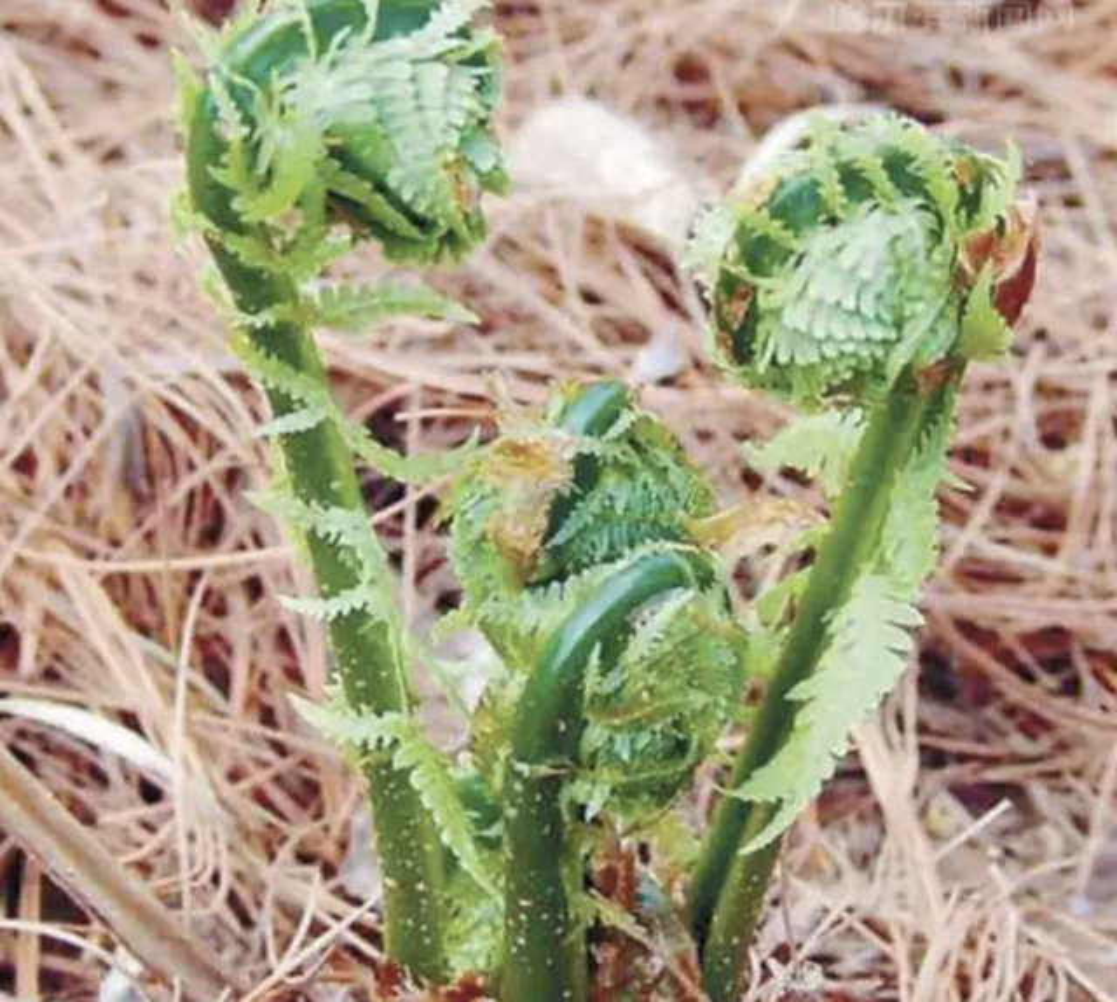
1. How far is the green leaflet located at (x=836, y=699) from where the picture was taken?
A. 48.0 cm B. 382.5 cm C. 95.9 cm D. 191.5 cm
A
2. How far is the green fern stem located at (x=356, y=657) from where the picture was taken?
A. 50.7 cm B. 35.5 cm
A
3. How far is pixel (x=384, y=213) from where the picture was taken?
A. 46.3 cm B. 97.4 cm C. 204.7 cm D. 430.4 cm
A
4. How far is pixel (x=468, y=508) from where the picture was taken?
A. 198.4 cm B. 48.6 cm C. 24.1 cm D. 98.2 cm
B
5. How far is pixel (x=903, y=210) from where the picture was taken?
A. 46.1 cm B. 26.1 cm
A
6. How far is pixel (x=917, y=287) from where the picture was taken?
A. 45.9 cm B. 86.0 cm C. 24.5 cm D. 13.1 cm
A
